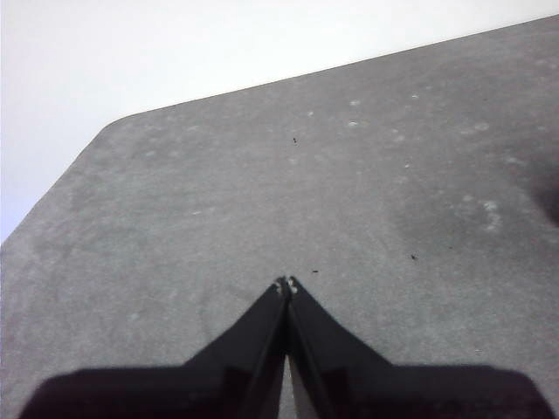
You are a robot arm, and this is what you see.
How far does the camera sit from the spot at pixel [217, 98]? In millimetres, please. Format: JSON
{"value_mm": 738}

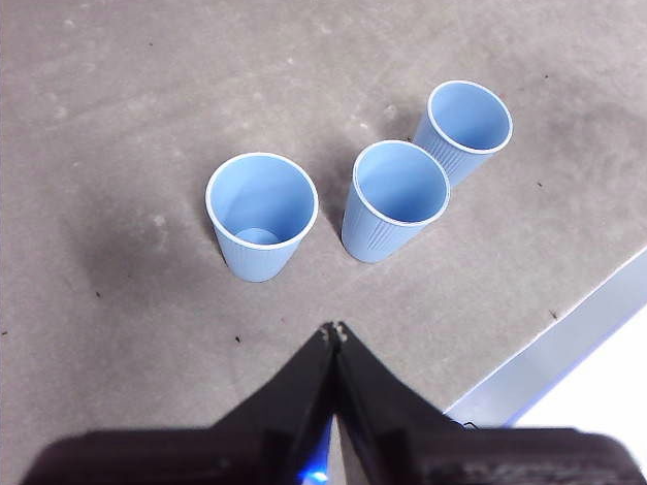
How far does the camera sit from the spot at pixel [481, 278]? In millimetres, please. Format: JSON
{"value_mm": 485}

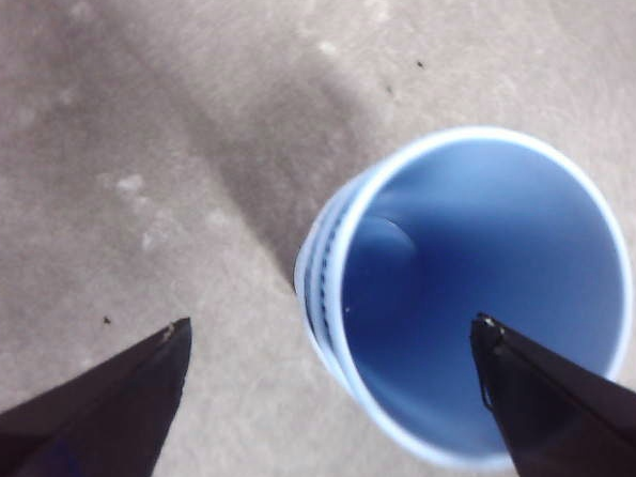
How far does the camera sit from the spot at pixel [429, 347]? In millimetres, please. Format: JSON
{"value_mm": 200}

